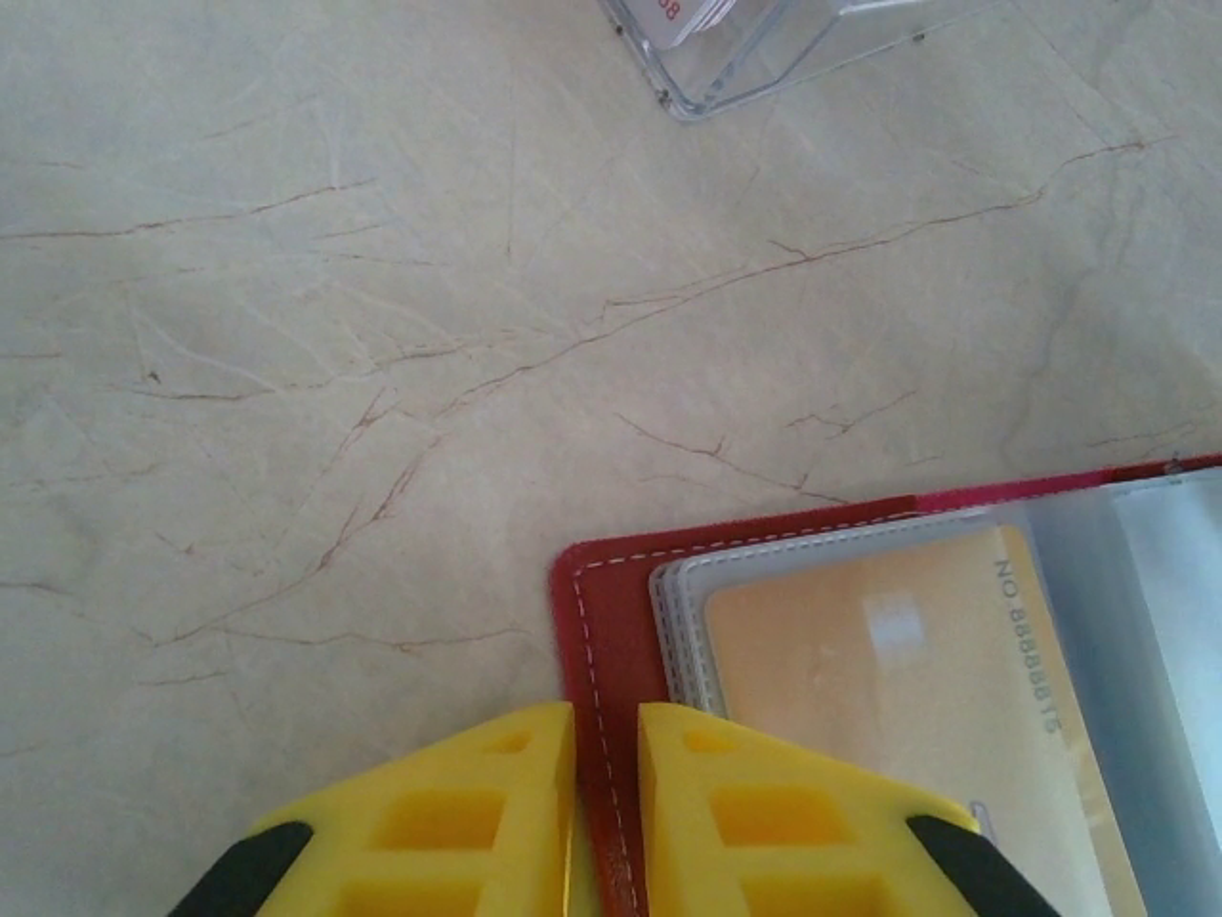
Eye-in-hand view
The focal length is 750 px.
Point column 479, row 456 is 0 millimetres above the tabletop.
